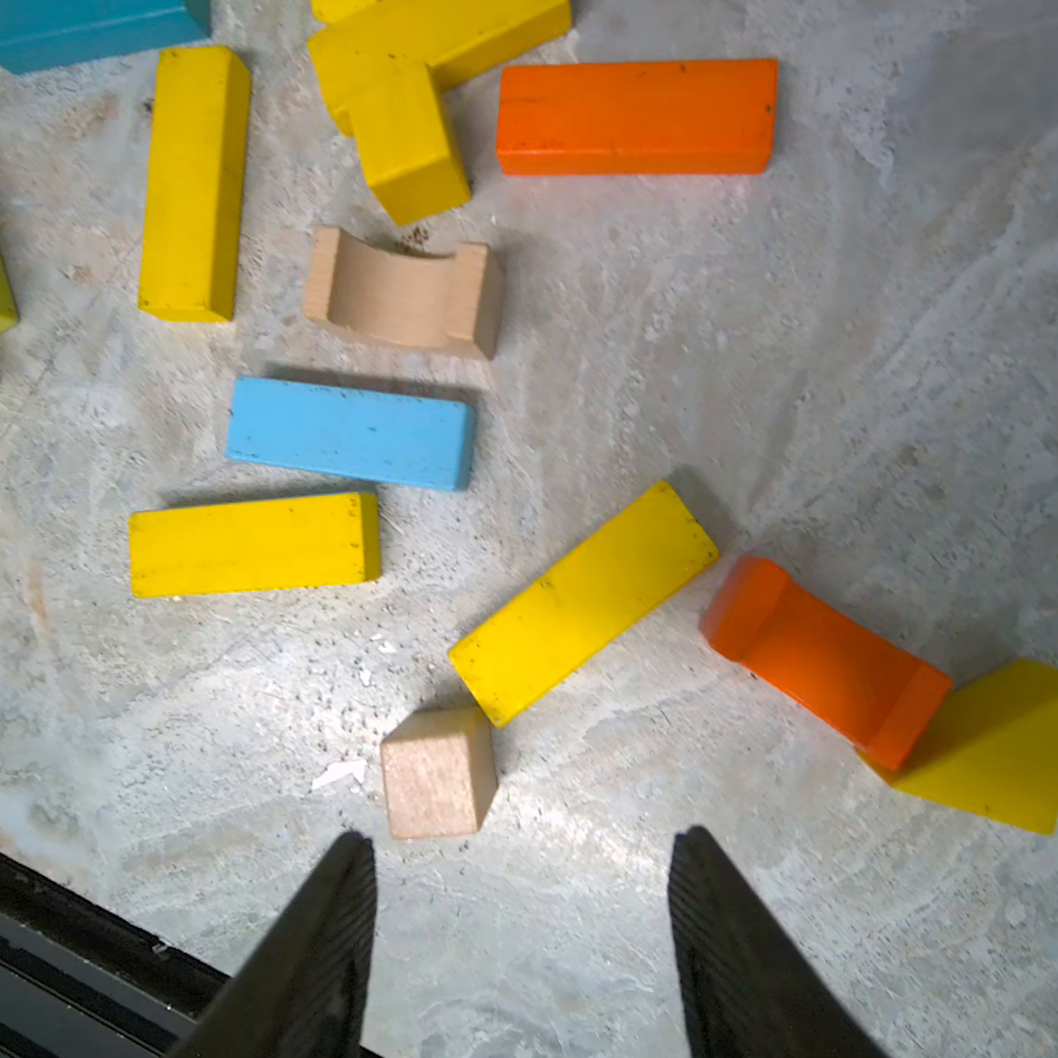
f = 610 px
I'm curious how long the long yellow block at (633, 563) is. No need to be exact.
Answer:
approx. 90 mm
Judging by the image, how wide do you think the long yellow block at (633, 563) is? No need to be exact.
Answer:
approx. 29 mm
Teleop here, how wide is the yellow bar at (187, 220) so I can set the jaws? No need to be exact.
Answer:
approx. 33 mm
